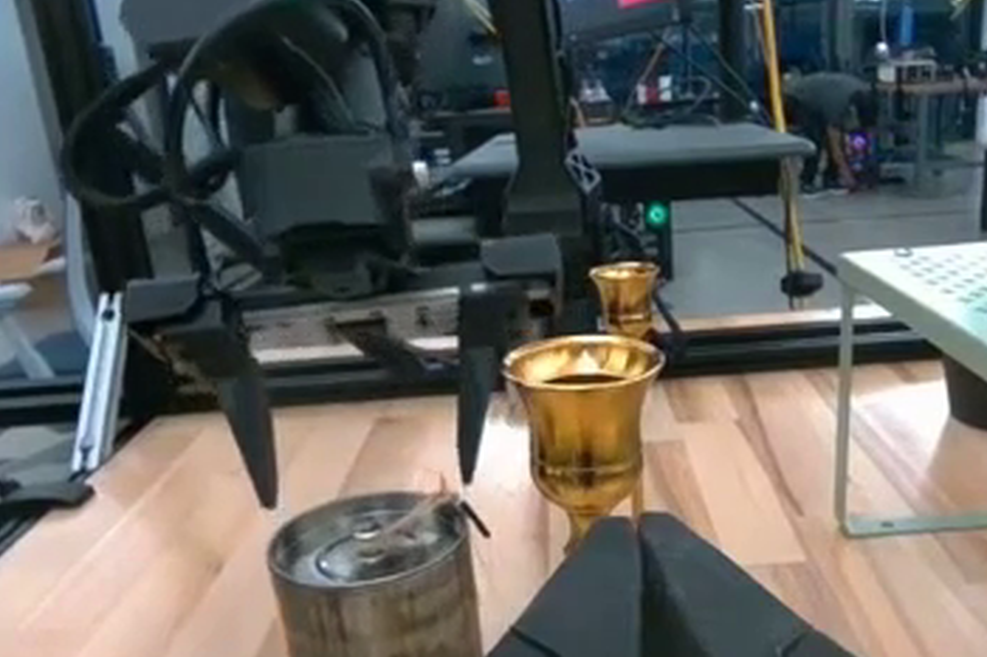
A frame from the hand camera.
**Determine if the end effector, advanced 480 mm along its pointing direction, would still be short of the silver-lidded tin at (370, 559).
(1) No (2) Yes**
(1) No

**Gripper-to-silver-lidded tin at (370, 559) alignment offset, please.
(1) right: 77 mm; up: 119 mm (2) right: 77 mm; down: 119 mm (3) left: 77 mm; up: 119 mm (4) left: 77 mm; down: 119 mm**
(4) left: 77 mm; down: 119 mm

